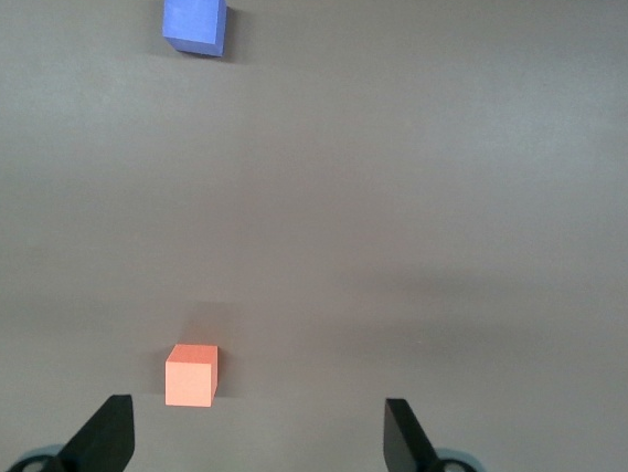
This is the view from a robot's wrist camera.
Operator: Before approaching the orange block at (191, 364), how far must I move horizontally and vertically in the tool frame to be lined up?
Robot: 11.6 centimetres to the left, then 13.5 centimetres down
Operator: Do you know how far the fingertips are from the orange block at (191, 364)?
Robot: around 42.4 centimetres
